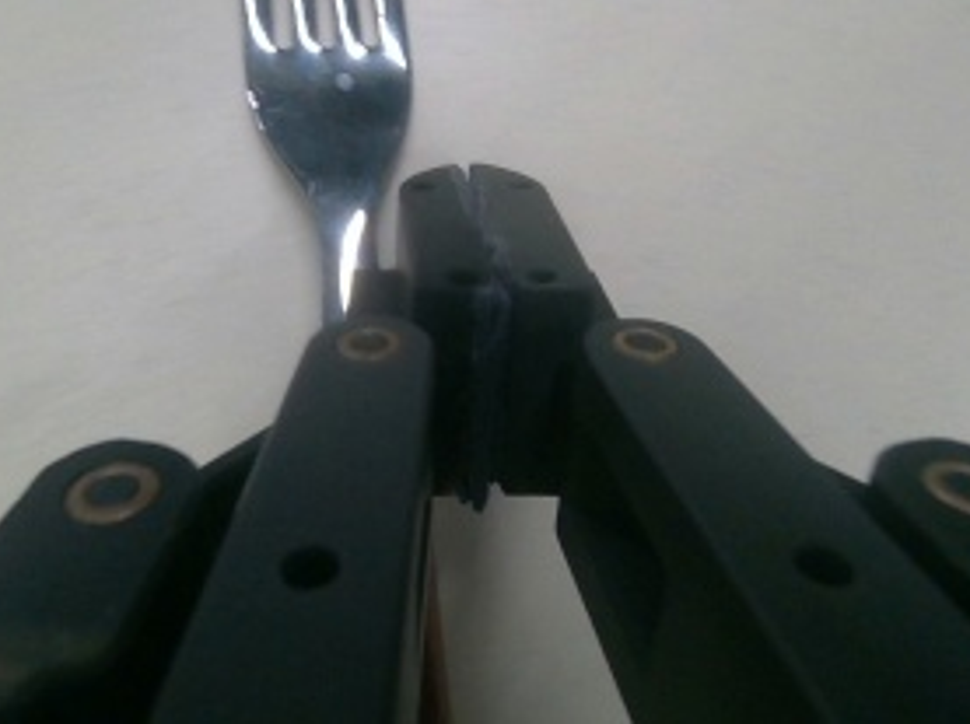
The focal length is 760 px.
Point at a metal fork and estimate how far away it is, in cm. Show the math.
Location: (327, 57)
Endpoints: (251, 105), (408, 93)
Size in pixels = √((408 − 251)² + (105 − 93)²) = 157 px
Physical size ≈ 2.4 cm
Distance = focal length × physical size / size in pixels = 760 × 2.4 / 157 = 11.6 cm
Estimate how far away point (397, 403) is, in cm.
7.0
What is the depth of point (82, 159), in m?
0.11
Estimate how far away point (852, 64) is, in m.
0.13
